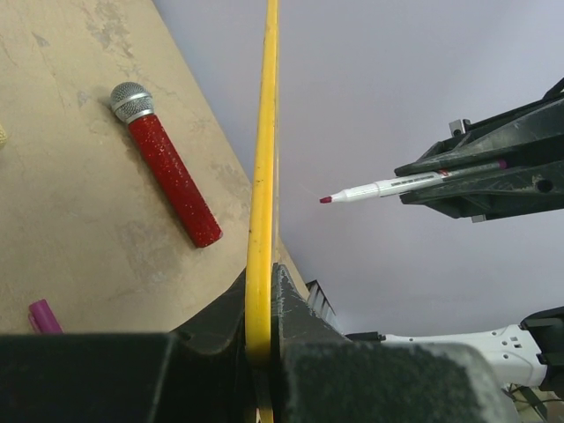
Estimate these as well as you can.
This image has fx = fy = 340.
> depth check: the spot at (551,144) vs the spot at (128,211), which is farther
spot at (128,211)
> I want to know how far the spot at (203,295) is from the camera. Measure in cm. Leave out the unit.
44.3
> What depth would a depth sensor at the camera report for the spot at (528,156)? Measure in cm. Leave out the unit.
22.1
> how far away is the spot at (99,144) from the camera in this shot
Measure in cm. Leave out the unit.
39.2
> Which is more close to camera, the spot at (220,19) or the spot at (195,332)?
spot at (195,332)
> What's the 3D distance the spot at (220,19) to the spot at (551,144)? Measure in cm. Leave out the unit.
66.1
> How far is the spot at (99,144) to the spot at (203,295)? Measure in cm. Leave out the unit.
22.0
